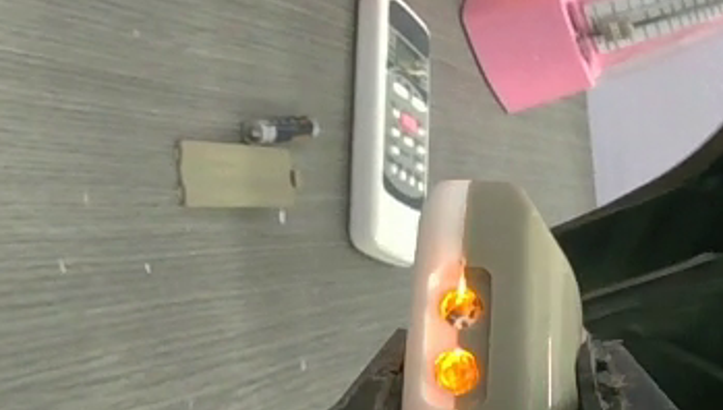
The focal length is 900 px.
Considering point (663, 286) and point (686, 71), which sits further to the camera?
point (686, 71)

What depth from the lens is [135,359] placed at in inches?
11.87

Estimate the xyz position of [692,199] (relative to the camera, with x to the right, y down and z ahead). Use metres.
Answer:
(0.128, -0.002, 0.331)

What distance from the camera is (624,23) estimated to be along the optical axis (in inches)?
22.37

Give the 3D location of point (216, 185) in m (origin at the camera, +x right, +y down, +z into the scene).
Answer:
(-0.052, -0.007, 0.347)

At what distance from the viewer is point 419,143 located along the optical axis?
1.517 feet

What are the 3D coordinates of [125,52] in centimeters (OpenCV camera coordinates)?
(-7.5, -4.9, 31.4)

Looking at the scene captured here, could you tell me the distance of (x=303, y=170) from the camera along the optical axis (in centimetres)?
39.8

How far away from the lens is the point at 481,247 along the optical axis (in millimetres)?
112

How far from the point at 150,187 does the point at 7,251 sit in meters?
0.06

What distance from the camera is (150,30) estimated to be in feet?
1.07

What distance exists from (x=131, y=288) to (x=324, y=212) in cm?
12.3

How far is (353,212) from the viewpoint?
1.387 ft

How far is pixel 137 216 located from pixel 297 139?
0.340ft

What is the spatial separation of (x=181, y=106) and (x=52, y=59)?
0.06 m

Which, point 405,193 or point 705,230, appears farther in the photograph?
point 405,193

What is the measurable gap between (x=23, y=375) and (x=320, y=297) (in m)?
0.15

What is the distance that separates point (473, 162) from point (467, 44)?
3.07 inches

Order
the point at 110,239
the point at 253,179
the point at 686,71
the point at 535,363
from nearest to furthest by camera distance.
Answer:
the point at 535,363, the point at 110,239, the point at 253,179, the point at 686,71

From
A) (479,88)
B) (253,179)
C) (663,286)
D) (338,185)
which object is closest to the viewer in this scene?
(663,286)

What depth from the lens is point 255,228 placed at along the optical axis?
364mm

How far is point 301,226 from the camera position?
0.39 m

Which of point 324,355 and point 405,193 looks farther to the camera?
point 405,193
